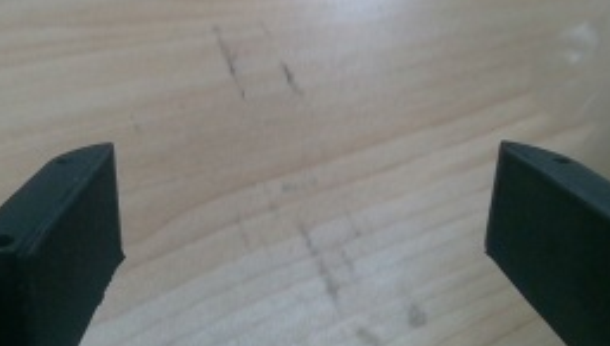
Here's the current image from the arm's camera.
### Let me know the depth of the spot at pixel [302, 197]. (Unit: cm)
18.3 centimeters

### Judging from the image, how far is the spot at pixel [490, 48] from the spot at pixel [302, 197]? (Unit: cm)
11.6 centimeters

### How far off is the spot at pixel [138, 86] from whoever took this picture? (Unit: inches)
7.9 inches

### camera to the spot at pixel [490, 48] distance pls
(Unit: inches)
9.2 inches

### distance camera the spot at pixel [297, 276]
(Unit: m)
0.168 meters

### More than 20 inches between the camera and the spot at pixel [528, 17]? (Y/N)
N

